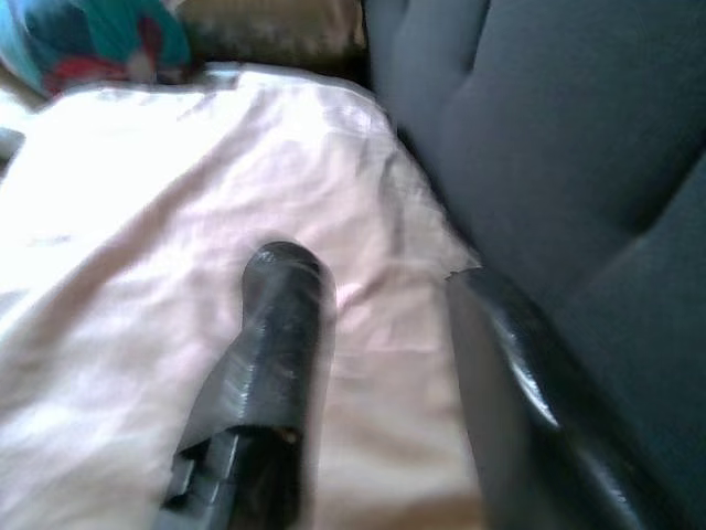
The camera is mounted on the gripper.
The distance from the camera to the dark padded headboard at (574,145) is 24.0 centimetres.
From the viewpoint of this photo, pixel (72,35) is 57.5 centimetres away.
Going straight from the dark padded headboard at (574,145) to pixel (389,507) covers 20.4 centimetres.
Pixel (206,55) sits 81.9 centimetres from the camera.
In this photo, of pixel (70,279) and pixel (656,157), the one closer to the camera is pixel (656,157).
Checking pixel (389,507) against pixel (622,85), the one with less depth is pixel (389,507).
